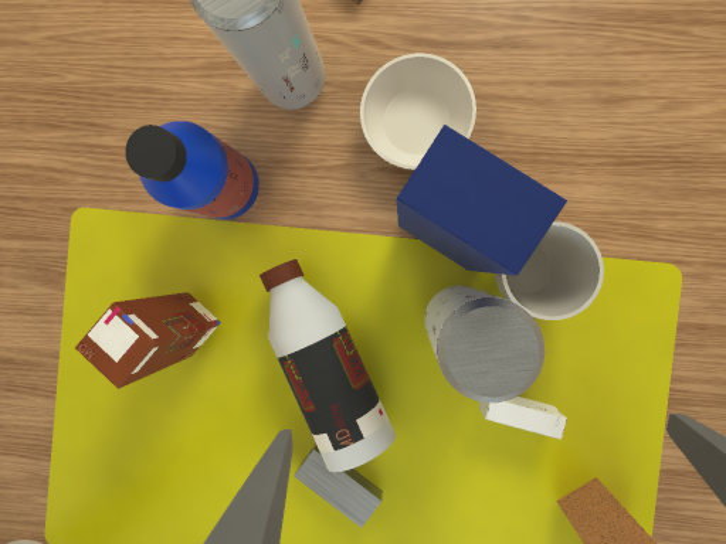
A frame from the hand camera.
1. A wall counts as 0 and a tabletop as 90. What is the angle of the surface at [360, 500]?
90 deg
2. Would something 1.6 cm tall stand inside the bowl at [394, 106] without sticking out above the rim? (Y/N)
Y
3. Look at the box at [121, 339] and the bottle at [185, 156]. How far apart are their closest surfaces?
6.4 cm
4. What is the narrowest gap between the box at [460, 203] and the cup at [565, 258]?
0.5 cm
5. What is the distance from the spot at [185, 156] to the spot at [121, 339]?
11.5 cm
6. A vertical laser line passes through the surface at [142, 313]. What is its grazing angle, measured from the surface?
0 deg
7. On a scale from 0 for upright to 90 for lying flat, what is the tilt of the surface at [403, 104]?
90 deg
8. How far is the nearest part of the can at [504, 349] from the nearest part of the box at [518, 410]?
2.9 cm
